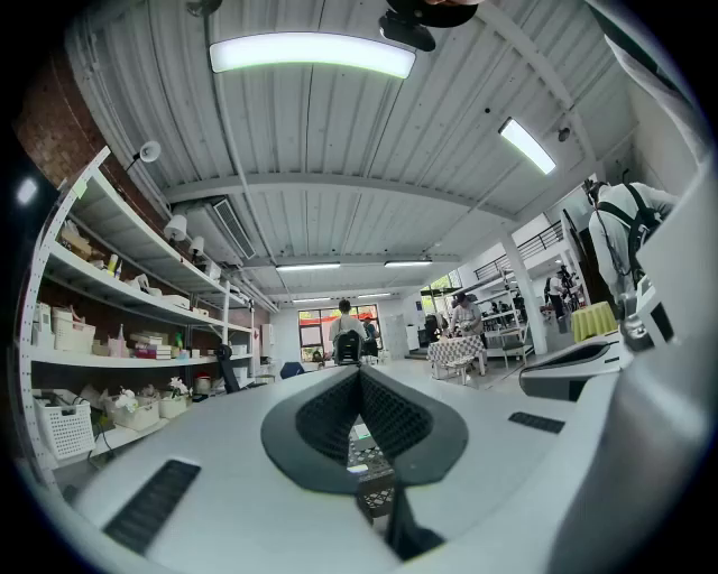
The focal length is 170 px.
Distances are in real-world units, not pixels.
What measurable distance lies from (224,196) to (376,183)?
5.779 ft

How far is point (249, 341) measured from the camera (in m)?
2.643

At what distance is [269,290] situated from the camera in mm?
4784

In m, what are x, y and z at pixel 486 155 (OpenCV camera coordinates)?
(1.655, -1.653, 1.508)

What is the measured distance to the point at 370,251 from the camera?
143.94 inches

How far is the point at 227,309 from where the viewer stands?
1.875 m

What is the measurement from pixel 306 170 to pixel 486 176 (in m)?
2.470

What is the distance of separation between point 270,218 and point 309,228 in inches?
24.54

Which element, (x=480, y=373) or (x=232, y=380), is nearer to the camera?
(x=232, y=380)

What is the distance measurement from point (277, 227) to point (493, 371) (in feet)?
14.790

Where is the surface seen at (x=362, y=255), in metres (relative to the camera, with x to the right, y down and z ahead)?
(0.144, -0.659, 3.705)

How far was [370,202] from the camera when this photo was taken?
2266 mm

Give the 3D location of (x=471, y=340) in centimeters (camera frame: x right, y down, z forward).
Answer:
(200.6, 97.2, 252.4)

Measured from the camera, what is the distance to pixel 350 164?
65.15 inches

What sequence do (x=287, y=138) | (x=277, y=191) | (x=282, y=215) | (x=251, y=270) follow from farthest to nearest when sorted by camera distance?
(x=251, y=270) → (x=282, y=215) → (x=277, y=191) → (x=287, y=138)

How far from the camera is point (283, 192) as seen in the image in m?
1.860

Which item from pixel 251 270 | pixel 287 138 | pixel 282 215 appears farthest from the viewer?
pixel 251 270

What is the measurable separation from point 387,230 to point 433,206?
89.9cm

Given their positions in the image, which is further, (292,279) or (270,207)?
(292,279)

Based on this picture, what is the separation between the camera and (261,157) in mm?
1361

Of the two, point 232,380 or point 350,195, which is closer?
point 232,380

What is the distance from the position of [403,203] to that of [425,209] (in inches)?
17.57

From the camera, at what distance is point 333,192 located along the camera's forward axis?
6.609 ft
